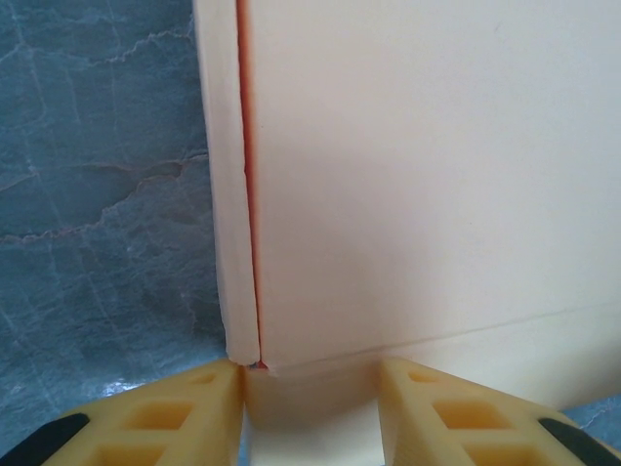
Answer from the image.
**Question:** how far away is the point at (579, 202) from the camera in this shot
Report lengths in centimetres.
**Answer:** Somewhere near 11.4 centimetres.

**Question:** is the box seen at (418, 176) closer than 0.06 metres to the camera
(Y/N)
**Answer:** N

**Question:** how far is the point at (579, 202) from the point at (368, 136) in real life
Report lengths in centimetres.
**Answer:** It's about 7.2 centimetres.

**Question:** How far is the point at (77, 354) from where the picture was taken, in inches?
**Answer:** It's roughly 4.2 inches from the lens.

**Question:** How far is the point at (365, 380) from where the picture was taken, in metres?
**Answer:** Around 0.094 metres.

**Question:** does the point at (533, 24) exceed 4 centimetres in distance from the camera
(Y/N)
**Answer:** Y

